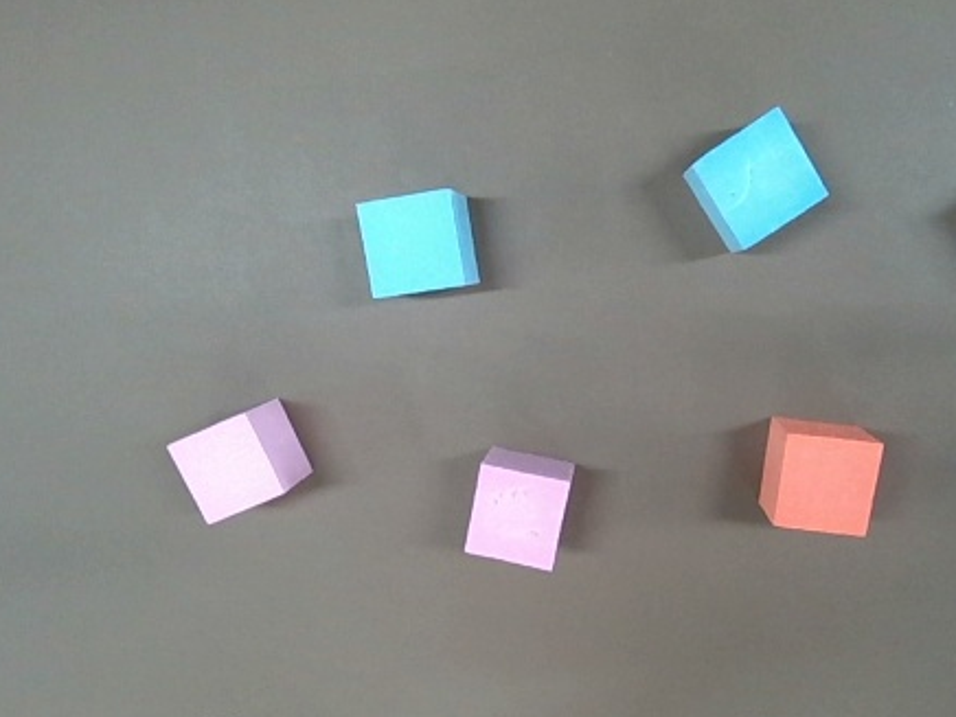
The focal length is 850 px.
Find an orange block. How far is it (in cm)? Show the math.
Pixel: (821, 474)
Endpoints: (761, 469), (879, 485)
Size in the image = √((879 - 761)² + (485 - 469)²) = 119 px
Physical size ≈ 7.4 cm
Distance from the camera = focal length × physical size / size in the image = 850 × 7.4 / 119 = 52.9 cm
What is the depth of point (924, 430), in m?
0.59
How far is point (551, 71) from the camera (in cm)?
55.3
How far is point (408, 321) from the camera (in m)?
0.59
